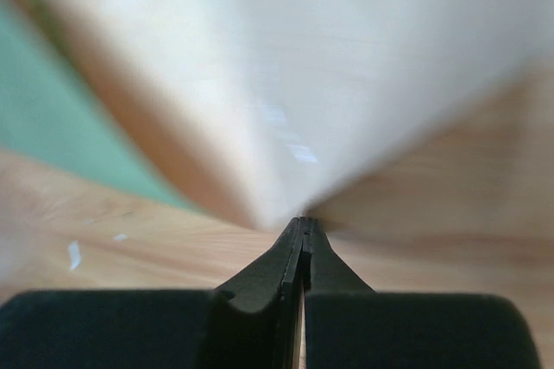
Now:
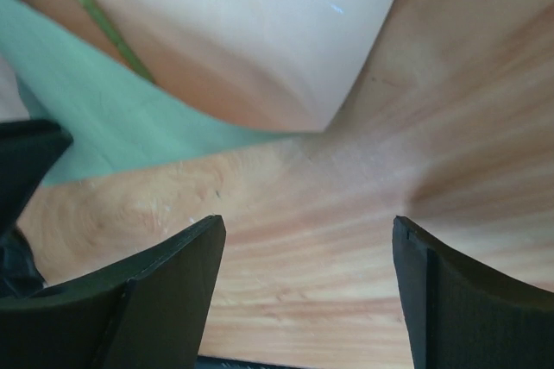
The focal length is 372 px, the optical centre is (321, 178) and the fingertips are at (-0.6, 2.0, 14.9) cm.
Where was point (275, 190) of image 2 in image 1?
[190, 238]
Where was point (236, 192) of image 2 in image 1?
[147, 223]
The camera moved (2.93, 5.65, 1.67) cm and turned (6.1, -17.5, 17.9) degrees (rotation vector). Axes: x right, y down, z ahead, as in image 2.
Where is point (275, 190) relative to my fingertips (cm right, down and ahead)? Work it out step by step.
Match in image 1: (190, 238)
Lens distortion: small
Without the rotation = (190, 238) rotated by (-6.1, 17.5, -17.9) degrees = (335, 295)
Disparity in y = 295 - 190 = 105 px
Pixels from centre = 295 - 178 = 117 px
Depth = (focal length · move down - pixels from centre · move ahead) / disparity = (372 · 5.65 - 117 · 1.67) / 105 = (2101.8 - 195.39) / 105 = 1906.41 / 105 = 18.2 cm
Right of the camera = (x - centre x) · depth / focal length = (275 - 321) · 18.2 / 372 = -2.3 cm
Down from the camera = (y - centre y) · depth / focal length = (190 - 178) · 18.2 / 372 = 0.6 cm
Offset = (right, down, depth) - fingertips = (-2.3, 0.6, 18.2) - (-0.6, 2.0, 14.9) = (-1.7, -1.4, 3.3) cm
Would closing now pinch that exact spot? no
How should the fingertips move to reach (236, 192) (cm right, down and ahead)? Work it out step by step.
Match in image 1: (147, 223)
Lens distortion: small
Without the rotation = (147, 223) rotated by (-6.1, 17.5, -17.9) degrees = (294, 290)
Disparity in y = 290 - 192 = 98 px
Pixels from centre = 290 - 178 = 112 px
Depth = (focal length · move down - pixels from centre · move ahead) / disparity = (372 · 5.65 - 112 · 1.67) / 98 = (2101.8 - 187.04) / 98 = 1914.76 / 98 = 19.5 cm
Right of the camera = (x - centre x) · depth / focal length = (236 - 321) · 19.5 / 372 = -4.5 cm
Down from the camera = (y - centre y) · depth / focal length = (192 - 178) · 19.5 / 372 = 0.7 cm
Offset = (right, down, depth) - fingertips = (-4.5, 0.7, 19.5) - (-0.6, 2.0, 14.9) = (-3.9, -1.3, 4.6) cm
Would closing now pinch that exact spot? no
